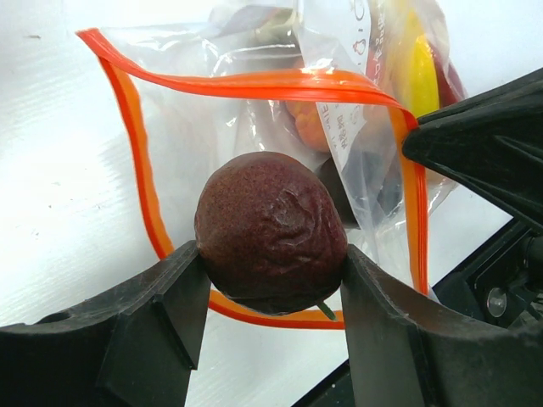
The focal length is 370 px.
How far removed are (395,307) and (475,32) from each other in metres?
0.417

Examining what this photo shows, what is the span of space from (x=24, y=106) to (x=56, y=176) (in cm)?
4.4

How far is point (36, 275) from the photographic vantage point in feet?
0.716

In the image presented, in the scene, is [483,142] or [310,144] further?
[310,144]

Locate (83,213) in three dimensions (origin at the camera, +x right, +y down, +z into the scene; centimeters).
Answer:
(-11.5, 0.6, 23.0)

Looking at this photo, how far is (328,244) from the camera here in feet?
0.400

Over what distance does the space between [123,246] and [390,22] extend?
22.3cm

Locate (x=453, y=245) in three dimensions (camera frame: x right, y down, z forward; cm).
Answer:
(17.9, 4.1, 35.3)

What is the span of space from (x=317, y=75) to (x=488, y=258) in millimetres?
319

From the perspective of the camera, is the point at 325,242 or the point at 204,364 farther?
the point at 204,364

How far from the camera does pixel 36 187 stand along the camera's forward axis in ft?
0.726

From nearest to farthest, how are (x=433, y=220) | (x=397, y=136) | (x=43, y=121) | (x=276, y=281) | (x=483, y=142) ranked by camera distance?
(x=276, y=281) → (x=483, y=142) → (x=397, y=136) → (x=43, y=121) → (x=433, y=220)

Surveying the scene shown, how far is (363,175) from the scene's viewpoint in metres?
0.195

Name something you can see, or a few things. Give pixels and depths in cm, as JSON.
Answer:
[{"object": "dark purple plum", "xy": [271, 231], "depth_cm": 11.7}]

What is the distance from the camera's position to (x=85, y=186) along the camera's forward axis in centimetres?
23.1

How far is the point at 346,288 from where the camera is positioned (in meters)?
0.124

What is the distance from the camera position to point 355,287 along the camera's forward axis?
0.360 feet

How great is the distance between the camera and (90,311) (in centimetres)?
7.9
